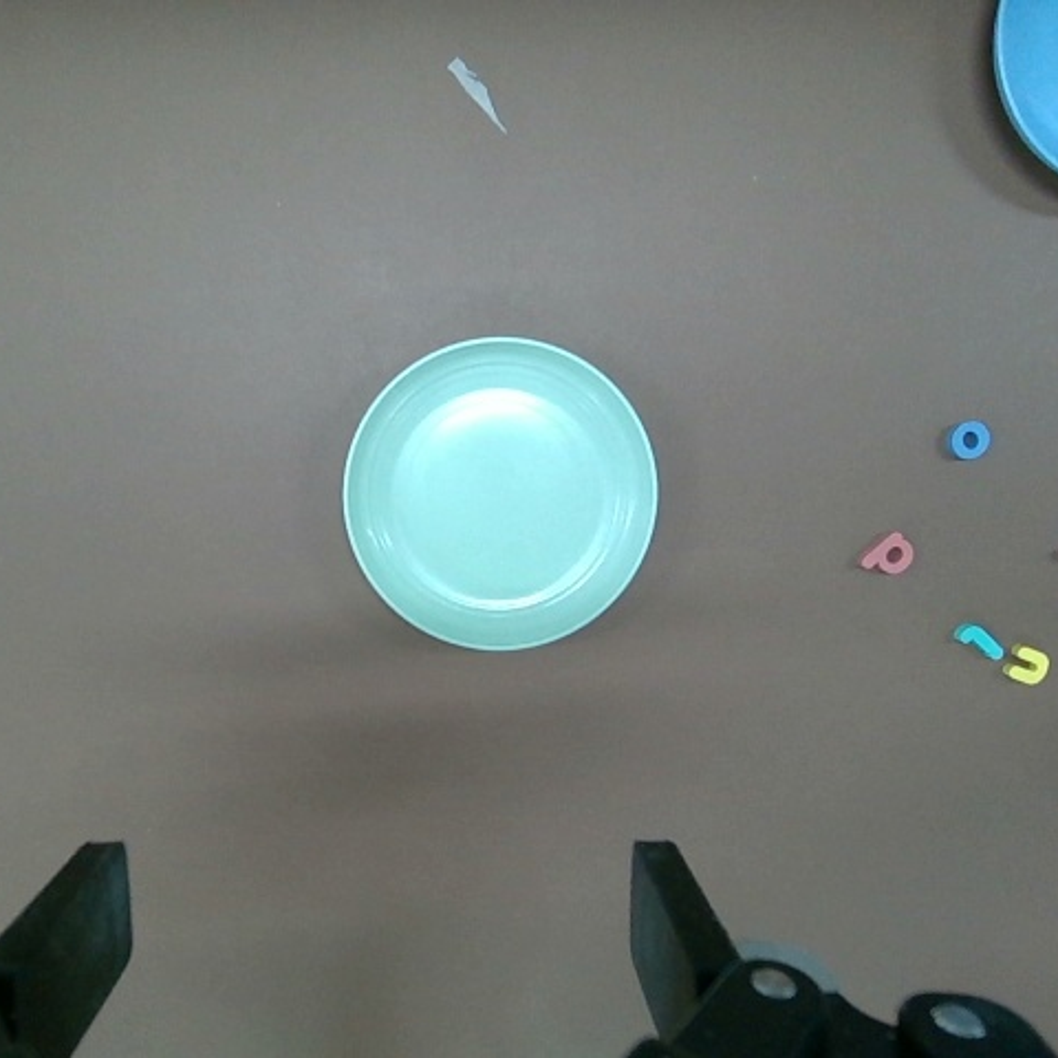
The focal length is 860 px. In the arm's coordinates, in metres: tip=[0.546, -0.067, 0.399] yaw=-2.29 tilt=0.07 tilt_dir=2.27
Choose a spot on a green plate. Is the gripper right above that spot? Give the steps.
Green plate: pixel (501, 490)
Spot straight below the gripper: (426, 541)
Gap right in the image ≈ 0.048 m
Gap up in the image ≈ 0.032 m
Image right, in the arm's axes = (cos(yaw), sin(yaw)) = (cos(-2.29), sin(-2.29)) = (-0.659, -0.752)
Image up, in the arm's axes = (-sin(yaw), cos(yaw)) = (0.752, -0.659)
Move = gap right * image right + gap up * image up = 0.048 * (-0.659, -0.752) + 0.032 * (0.752, -0.659) = (-0.008, -0.057) m
Goal = tip + move = (0.546, -0.067) + (-0.008, -0.057) = (0.538, -0.124) m
Distance to move = sqrt((-0.008)^2 + (-0.057)^2) = 0.058 m
Lined up (within 0.02 m)? 0.058 >= 0.02, so no
